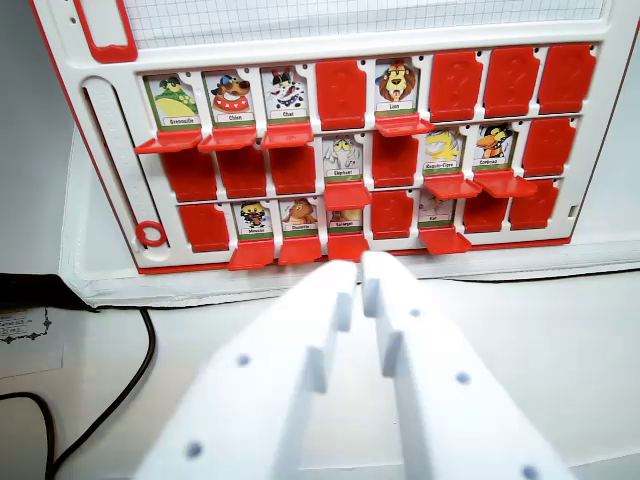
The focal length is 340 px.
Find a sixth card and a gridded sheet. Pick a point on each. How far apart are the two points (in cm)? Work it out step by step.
Sixth card: pixel (435, 209), depth ~ 24.6 cm
Gridded sheet: pixel (361, 18), depth ~ 18.2 cm
Offset across the image ~ 11.4 cm
Depth offset = 24.6 - 18.2 = 6.4 cm
Straight-line distance = sqrt(offset across the image**2 + depth offset**2) = sqrt(11.4**2 + 6.4**2) = 13.1 cm
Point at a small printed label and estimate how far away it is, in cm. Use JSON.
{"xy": [22, 329], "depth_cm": 26.1}
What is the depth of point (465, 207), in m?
0.239
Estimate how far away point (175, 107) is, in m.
0.201
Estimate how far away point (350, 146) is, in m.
0.220
